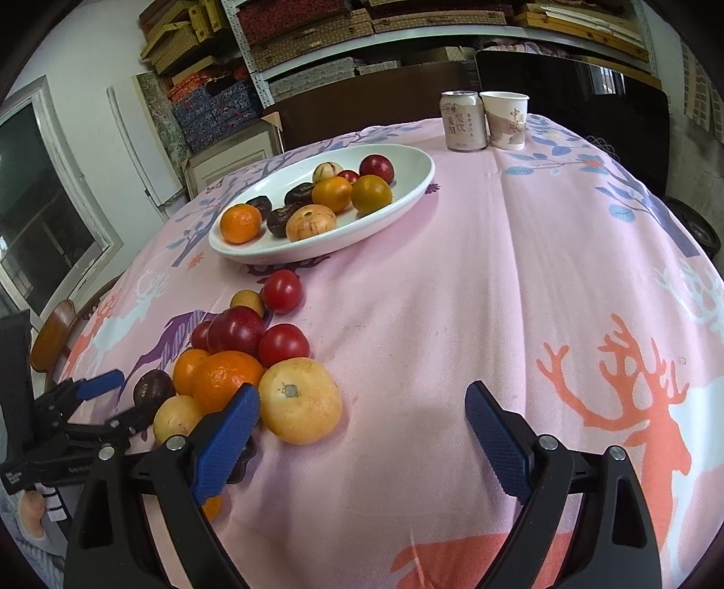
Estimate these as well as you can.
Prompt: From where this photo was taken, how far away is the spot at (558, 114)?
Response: I'd estimate 26.0 inches.

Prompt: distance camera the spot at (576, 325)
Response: About 4.9 inches.

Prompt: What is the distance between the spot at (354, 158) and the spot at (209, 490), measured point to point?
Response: I get 15.4 inches.

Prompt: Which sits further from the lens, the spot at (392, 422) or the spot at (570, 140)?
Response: It's the spot at (570, 140).

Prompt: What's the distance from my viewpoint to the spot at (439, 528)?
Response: Depth: 3.4 inches.

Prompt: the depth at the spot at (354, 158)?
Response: The depth is 13.7 inches.

